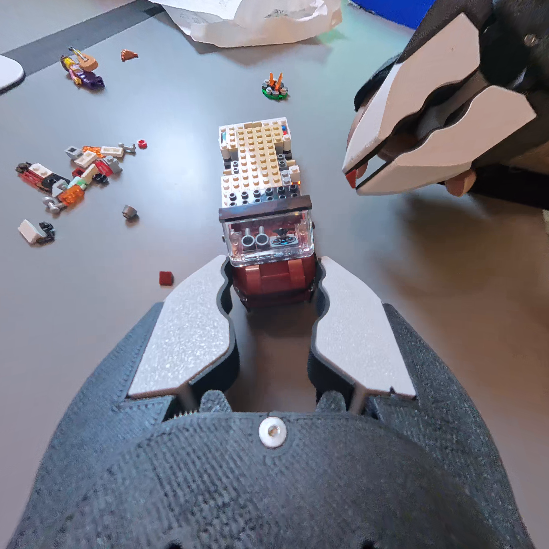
**Question:** So how far away from us is the point at (x=341, y=277) in this picture in cm?
**Answer:** 11 centimetres

**Question:** How much farther from the camera is the point at (x=5, y=82) than the point at (x=536, y=401) in cm?
**Answer:** 6 centimetres

**Question:** Looking at this photo, what's the depth of the point at (x=172, y=118) in cm?
**Answer:** 24 centimetres

**Question:** Need to know if the point at (x=53, y=441) is further from the camera than the point at (x=413, y=211).
**Answer:** no

**Question:** camera to the point at (x=294, y=527) distance pls
Measure in cm.
**Answer:** 4 centimetres

